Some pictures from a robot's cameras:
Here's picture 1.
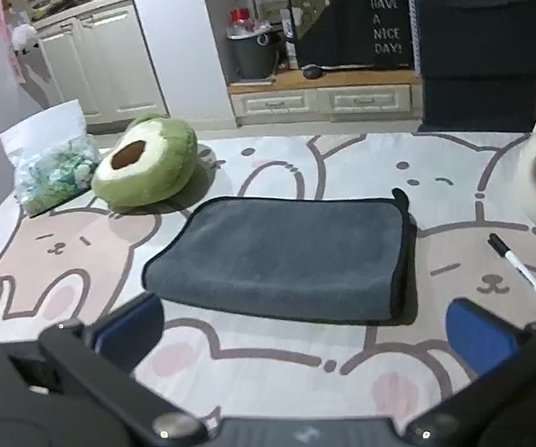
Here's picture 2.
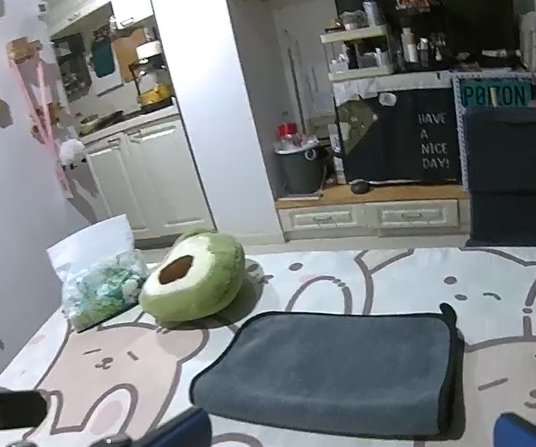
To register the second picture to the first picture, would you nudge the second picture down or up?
up

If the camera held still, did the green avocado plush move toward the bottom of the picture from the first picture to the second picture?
yes

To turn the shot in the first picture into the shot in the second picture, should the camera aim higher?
yes

